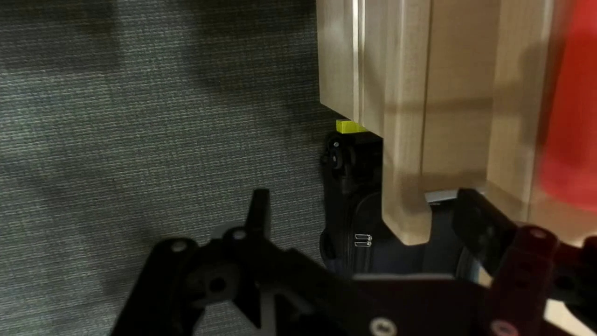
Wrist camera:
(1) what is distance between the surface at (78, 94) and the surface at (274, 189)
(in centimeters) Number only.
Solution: 52.6
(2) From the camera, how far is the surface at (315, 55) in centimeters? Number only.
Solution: 87.0
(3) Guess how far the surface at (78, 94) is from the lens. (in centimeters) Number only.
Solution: 79.7
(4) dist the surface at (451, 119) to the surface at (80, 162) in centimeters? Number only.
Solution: 89.5
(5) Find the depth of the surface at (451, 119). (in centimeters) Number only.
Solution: 21.3
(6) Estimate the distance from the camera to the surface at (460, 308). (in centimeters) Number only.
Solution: 8.6
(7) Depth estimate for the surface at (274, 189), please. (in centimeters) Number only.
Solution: 96.0
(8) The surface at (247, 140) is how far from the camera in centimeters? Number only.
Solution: 90.4
